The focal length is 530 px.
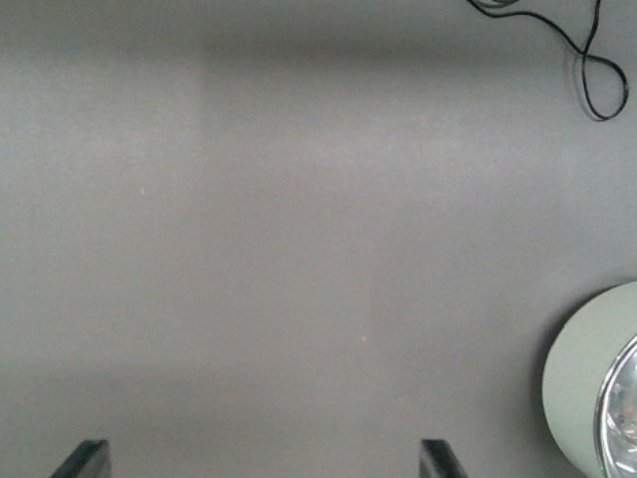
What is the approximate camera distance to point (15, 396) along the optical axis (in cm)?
60.3

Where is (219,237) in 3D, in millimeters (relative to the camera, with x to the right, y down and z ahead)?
(-114, -1, 605)

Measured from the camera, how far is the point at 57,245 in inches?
23.60

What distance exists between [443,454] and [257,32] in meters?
0.554

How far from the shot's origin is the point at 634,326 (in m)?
0.516

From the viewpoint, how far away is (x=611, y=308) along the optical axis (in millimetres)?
565

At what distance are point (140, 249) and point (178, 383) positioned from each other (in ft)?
0.538

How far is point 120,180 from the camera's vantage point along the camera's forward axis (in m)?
0.600

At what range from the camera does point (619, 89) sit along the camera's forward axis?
2.013 ft

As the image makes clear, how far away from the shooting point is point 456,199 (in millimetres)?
612

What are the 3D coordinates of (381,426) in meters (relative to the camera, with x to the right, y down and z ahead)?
(0.075, 0.224, 0.618)

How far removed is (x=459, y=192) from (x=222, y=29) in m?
0.324

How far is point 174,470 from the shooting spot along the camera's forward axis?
61.2cm

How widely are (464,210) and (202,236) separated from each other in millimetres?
302

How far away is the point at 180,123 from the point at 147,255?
0.511 feet

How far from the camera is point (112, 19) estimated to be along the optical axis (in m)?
0.594

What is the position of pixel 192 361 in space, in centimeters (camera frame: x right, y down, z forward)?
(-14.9, 14.5, 60.8)

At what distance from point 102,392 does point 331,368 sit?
27.5 centimetres
